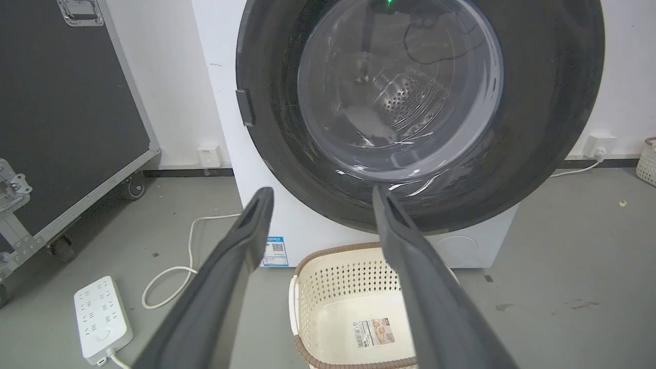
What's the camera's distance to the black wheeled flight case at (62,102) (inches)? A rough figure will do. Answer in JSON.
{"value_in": 28}
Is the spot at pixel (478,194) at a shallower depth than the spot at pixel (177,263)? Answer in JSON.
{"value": true}
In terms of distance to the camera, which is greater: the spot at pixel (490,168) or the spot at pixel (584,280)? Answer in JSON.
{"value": "spot at pixel (584,280)"}
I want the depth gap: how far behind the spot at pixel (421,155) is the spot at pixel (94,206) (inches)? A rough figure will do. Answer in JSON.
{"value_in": 22}
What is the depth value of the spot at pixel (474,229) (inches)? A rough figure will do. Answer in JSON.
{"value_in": 22}
